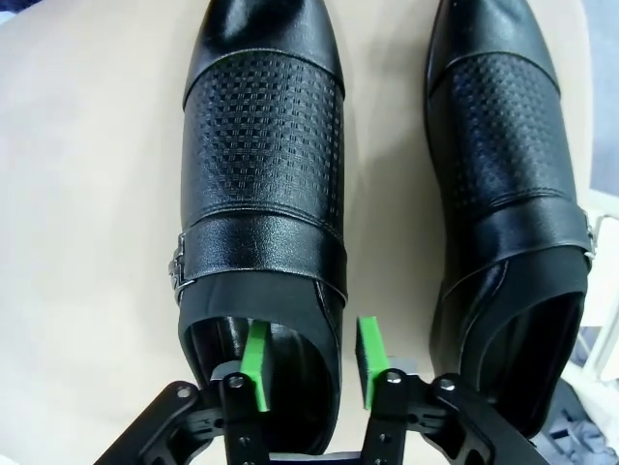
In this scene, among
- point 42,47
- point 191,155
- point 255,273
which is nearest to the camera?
point 255,273

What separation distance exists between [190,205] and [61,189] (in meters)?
0.141

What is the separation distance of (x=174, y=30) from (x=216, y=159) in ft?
0.343

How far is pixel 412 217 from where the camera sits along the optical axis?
20.5 centimetres

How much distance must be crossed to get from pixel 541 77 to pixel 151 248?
0.251m

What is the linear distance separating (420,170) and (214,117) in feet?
0.390

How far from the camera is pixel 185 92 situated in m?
0.163

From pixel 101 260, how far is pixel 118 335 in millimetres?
63

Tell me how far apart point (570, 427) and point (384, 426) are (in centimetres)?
168.0

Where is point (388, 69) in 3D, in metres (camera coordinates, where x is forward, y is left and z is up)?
(0.180, -0.044, 0.095)

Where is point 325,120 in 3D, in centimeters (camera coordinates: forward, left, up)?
(15.3, -0.7, 5.3)

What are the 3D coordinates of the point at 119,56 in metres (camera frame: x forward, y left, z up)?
(0.180, 0.120, 0.115)

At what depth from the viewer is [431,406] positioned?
94 mm

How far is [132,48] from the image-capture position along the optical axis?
0.585ft

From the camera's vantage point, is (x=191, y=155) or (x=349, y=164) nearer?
(x=191, y=155)

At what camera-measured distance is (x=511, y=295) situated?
12.4cm

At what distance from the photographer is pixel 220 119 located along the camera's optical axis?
5.71 inches

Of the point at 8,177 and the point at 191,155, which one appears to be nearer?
the point at 191,155

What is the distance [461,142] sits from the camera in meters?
0.149

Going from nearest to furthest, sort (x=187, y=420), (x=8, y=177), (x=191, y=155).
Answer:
(x=187, y=420)
(x=191, y=155)
(x=8, y=177)

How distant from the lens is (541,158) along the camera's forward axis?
129 mm

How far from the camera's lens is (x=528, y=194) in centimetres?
12.8

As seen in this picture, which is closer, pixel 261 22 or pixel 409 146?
pixel 261 22
